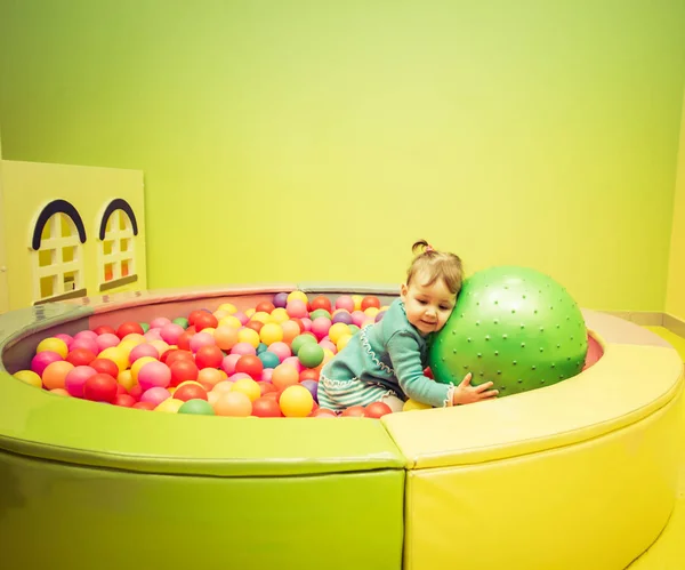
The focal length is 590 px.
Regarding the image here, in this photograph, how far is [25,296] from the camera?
2.37m

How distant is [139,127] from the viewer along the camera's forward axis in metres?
3.46

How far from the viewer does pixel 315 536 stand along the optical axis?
0.87 metres

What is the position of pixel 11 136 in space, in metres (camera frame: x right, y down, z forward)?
(-2.04, -0.92, 3.63)

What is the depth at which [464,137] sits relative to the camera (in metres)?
3.31

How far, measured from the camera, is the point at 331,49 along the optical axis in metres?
3.29

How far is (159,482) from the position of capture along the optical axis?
853 mm

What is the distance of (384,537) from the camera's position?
88 centimetres

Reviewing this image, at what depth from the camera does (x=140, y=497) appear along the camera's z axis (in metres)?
0.86

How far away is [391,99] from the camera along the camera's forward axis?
3.31 m

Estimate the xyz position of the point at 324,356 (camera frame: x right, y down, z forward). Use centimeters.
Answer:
(-6, 24, 198)

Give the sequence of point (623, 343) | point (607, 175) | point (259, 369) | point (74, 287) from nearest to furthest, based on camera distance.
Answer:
point (623, 343)
point (259, 369)
point (74, 287)
point (607, 175)

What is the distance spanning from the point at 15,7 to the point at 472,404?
3.71 meters

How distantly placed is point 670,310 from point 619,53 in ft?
4.76

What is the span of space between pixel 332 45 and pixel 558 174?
146 centimetres

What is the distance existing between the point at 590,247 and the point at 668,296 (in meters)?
0.52

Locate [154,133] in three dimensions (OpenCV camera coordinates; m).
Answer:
(-1.11, -0.89, 3.46)

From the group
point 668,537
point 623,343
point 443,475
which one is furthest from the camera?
point 623,343

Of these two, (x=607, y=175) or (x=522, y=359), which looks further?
(x=607, y=175)

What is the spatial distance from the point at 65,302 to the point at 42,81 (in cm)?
200

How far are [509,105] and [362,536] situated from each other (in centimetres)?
289

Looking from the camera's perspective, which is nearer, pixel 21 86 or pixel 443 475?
pixel 443 475

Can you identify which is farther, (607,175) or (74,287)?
(607,175)
